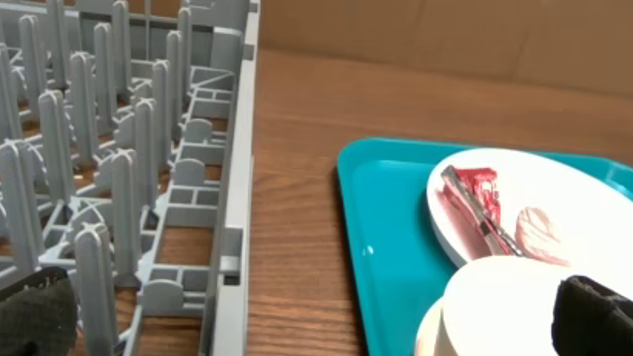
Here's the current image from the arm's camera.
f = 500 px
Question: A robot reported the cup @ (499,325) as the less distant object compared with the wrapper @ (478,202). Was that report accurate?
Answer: yes

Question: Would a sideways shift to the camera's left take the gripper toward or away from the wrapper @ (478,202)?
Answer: away from

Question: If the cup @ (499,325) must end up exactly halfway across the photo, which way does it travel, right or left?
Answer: left

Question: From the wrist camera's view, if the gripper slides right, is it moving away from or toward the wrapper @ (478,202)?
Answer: toward

